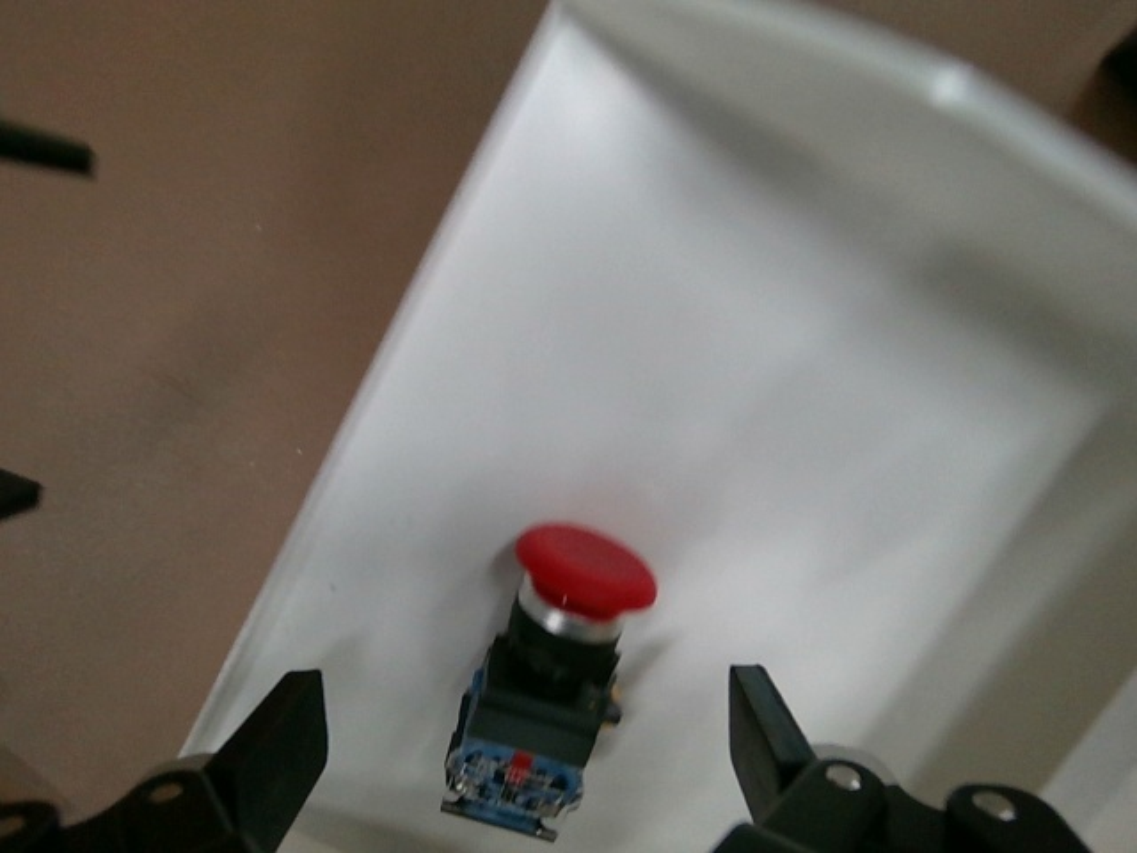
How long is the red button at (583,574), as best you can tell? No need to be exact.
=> 4 cm
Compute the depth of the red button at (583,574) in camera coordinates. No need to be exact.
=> 18 cm
